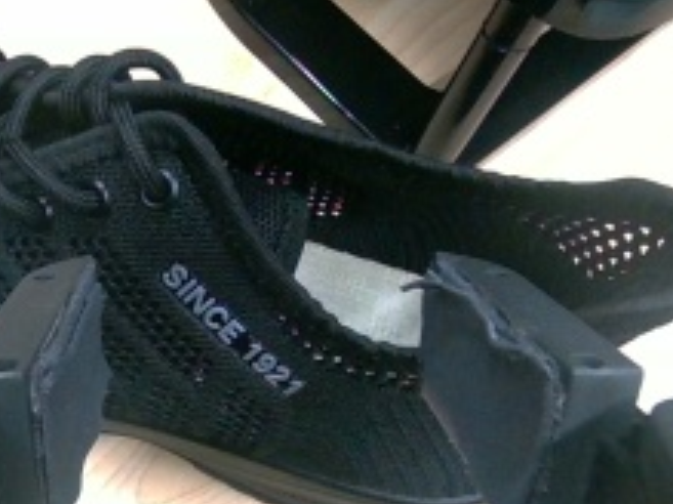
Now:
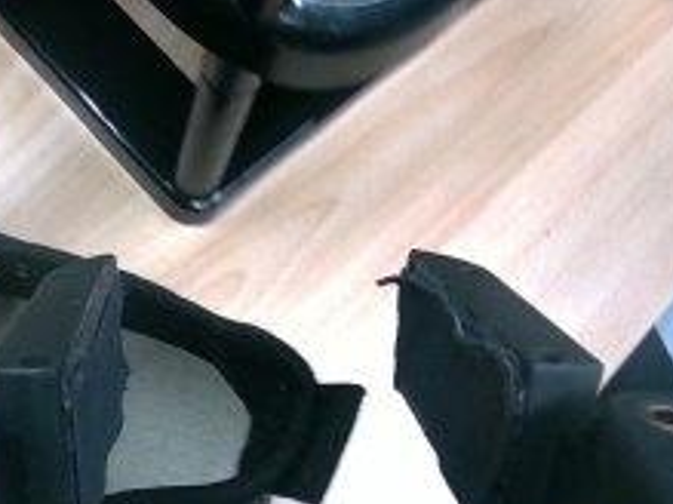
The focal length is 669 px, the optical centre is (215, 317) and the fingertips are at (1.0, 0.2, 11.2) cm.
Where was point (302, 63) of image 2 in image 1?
[591, 10]
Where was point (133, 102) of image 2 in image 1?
[368, 94]
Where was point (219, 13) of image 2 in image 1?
out of view
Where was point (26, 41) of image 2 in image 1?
[268, 42]
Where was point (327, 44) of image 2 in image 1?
out of view
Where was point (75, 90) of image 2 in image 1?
[316, 86]
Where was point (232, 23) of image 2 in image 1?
out of view
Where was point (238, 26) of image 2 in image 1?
out of view
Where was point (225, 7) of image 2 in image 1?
out of view
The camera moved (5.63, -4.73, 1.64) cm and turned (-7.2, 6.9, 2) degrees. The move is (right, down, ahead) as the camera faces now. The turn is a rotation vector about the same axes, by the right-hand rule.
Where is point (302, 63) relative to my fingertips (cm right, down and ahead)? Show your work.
In image 1: (591, 10)
Lens distortion: small
With the camera's turn undone = (591, 10) rotated by (7.2, -6.9, -2) degrees = (500, -88)
Parallax in x = 500 − 302 = 198 px
Pixels from centre = 500 − 215 = 285 px
Depth = (focal length × move right − pixels from centre × move ahead) / parallax = (669 × 5.63 − 285 × 1.64) / 198 = (3766.47 − 467.4) / 198 = 3299.07 / 198 = 16.7 cm
Right of the camera = (x − centre x) × depth / focal length = (302 − 215) × 16.7 / 669 = 2.2 cm
Down from the camera = (y − centre y) × depth / focal length = (63 − 317) × 16.7 / 669 = -6.3 cm
Offset = (right, down, depth) − fingertips = (2.2, -6.3, 16.7) − (1.0, 0.2, 11.2) = (1.2, -6.5, 5.5) cm
If I closed now, would that point be between the fingertips? no
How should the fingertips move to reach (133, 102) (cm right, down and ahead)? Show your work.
In image 1: (368, 94)
Lens distortion: small
With the camera's turn undone = (368, 94) rotated by (7.2, -6.9, -2) degrees = (281, -3)
Parallax in x = 281 − 133 = 148 px
Pixels from centre = 281 − 215 = 66 px
Depth = (focal length × move right − pixels from centre × move ahead) / parallax = (669 × 5.63 − 66 × 1.64) / 148 = (3766.47 − 108.24) / 148 = 3658.23 / 148 = 24.7 cm
Right of the camera = (x − centre x) × depth / focal length = (133 − 215) × 24.7 / 669 = -3.0 cm
Down from the camera = (y − centre y) × depth / focal length = (102 − 317) × 24.7 / 669 = -7.9 cm
Offset = (right, down, depth) − fingertips = (-3.0, -7.9, 24.7) − (1.0, 0.2, 11.2) = (-4.0, -8.1, 13.5) cm
If I closed now, would that point be between the fingertips? no
